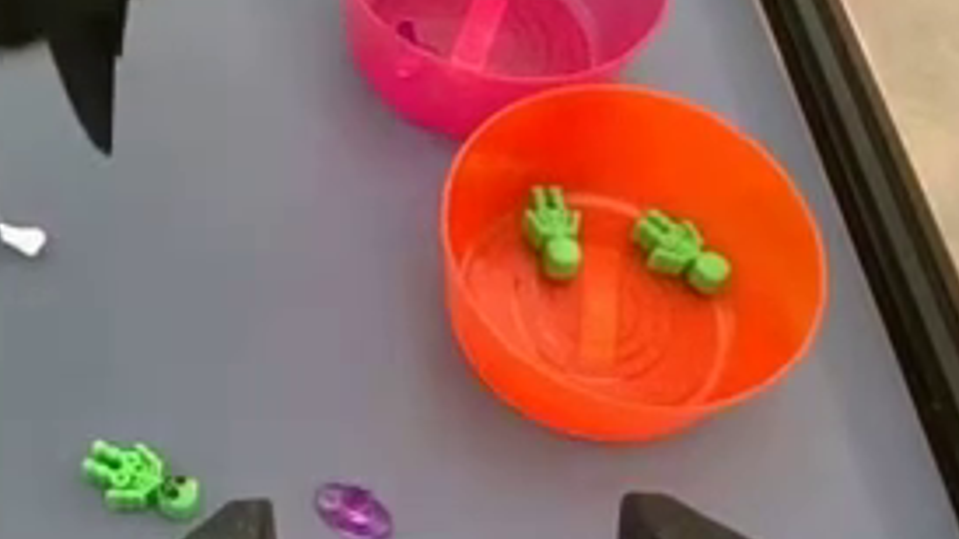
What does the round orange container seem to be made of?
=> It seems to be made of plastic.
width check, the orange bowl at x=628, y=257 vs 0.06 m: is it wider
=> yes
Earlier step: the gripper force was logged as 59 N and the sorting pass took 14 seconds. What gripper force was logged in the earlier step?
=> 59 N
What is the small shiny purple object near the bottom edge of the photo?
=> It looks like a translucent purple plastic gem or bead.
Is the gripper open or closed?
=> It is open.
